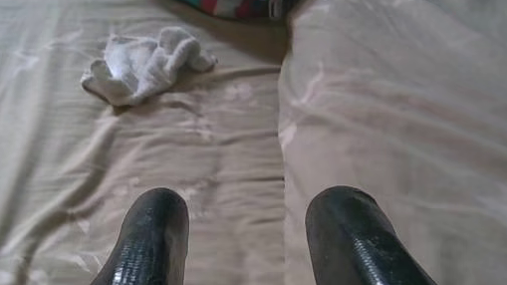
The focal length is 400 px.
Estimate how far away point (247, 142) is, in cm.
53.5
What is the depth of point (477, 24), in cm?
48.8
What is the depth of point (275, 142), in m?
0.53
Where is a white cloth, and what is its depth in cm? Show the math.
Position in the image: (138, 68)
Edge pixels: (86, 88), (193, 37)
Span in pixels = sqrt((193 - 86)^2 + (88 - 37)^2) = 119 px
Real span ≈ 18.0 cm
Depth = focal length * real span / span in pixels = 400 * 18.0 / 119 = 60.5 cm
